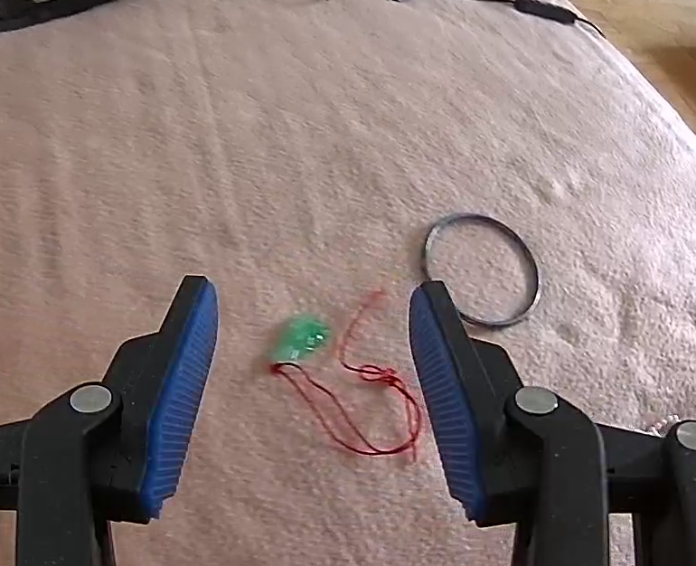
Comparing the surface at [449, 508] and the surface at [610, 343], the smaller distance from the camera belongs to the surface at [449, 508].
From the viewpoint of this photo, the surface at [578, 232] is 32.4 cm away.
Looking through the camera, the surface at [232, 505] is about 20.2 cm away.
